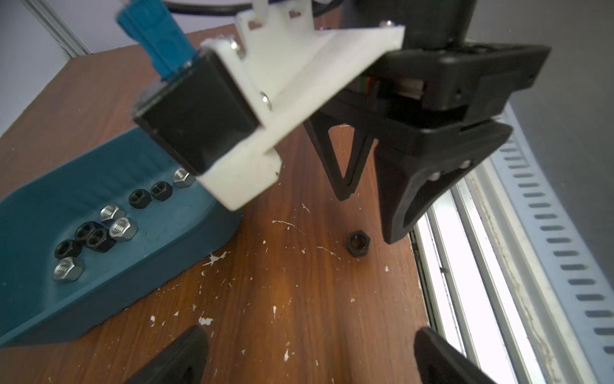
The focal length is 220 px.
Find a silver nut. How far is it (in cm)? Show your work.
Position in the image: (122, 231)
Edge pixels: (113, 223), (133, 236)
Size in pixels = sqrt((133 - 113)^2 + (236 - 223)^2) = 24 px
True size ≈ 2.7 cm
Depth = focal length * true size / size in pixels = 220 * 2.7 / 24 = 24.8 cm
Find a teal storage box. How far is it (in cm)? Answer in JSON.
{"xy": [156, 248], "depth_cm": 16.7}
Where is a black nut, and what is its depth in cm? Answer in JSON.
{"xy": [357, 244], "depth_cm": 20.9}
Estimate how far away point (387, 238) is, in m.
0.14
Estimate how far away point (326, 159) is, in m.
0.16
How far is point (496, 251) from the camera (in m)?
0.19
